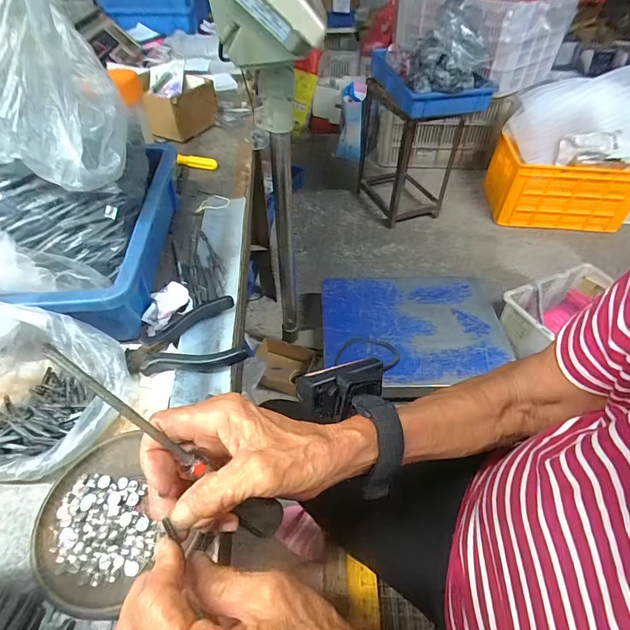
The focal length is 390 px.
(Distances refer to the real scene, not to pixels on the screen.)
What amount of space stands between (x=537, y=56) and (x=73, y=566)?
6.532 ft

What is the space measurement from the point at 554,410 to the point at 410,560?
8.55 inches

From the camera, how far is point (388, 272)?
1438mm

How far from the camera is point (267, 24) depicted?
0.481 metres

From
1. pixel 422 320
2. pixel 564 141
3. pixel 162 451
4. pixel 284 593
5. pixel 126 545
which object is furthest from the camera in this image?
pixel 564 141

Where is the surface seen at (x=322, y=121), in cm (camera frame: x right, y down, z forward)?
(4.1, -106.4, 215.3)

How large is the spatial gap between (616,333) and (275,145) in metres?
0.605

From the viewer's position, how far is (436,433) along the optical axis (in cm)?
29.0

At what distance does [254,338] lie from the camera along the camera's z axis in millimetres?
1194

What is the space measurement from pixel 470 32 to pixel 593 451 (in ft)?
4.290

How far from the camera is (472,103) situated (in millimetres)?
1212

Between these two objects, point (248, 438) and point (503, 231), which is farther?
point (503, 231)

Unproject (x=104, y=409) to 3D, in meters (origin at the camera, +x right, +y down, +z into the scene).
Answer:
(-0.165, 0.074, 0.307)

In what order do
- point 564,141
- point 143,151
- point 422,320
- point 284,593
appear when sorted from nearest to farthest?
point 284,593 → point 143,151 → point 422,320 → point 564,141

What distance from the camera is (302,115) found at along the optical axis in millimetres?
2079

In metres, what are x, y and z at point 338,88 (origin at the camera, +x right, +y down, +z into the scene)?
(0.121, -1.187, 2.045)

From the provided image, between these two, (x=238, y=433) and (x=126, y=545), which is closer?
(x=238, y=433)

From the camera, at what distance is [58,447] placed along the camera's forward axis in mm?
294

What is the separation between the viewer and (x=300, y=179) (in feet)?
6.288

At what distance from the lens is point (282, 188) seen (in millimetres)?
804

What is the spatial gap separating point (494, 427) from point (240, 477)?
0.212 metres

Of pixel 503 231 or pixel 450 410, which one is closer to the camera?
pixel 450 410

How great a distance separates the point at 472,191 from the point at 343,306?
1073mm
